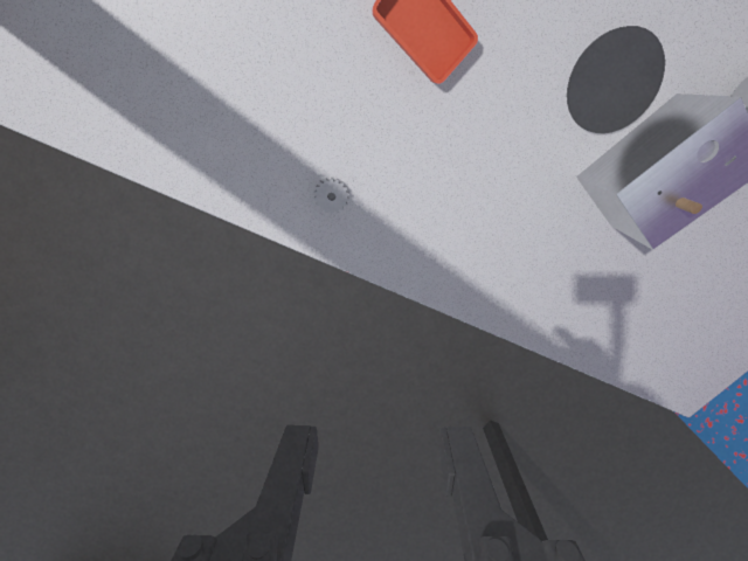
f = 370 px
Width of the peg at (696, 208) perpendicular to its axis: 1.0cm
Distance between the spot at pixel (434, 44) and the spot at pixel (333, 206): 18.2cm
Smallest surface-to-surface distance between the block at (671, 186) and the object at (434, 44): 18.4cm
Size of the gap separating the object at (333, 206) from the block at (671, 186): 25.5cm
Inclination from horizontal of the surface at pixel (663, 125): 90 deg
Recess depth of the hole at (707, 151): 0.4cm
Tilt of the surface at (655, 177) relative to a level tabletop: 0 deg
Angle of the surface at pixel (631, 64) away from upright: 90 deg
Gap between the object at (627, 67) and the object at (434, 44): 10.5cm
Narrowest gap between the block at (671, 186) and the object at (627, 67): 0.9cm
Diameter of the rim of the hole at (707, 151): 1.9cm
